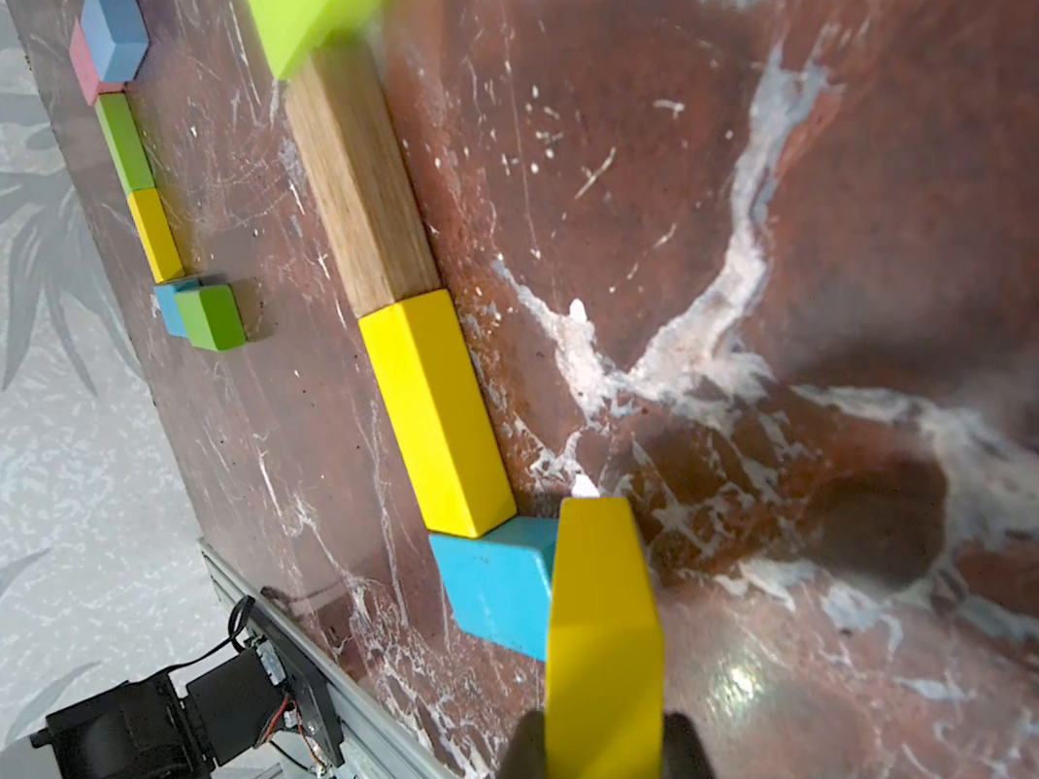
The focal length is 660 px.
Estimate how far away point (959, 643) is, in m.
0.096
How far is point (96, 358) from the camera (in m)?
0.700
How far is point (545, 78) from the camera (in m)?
0.124
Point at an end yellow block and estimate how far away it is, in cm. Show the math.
Location: (605, 663)
Opposite edges: (546, 677), (661, 679)
Size in pixels = √((661 − 546)² + (679 − 677)²) = 115 px
Actual size ≈ 1.5 cm
Depth = focal length × actual size / size in pixels = 660 × 1.5 / 115 = 8.6 cm
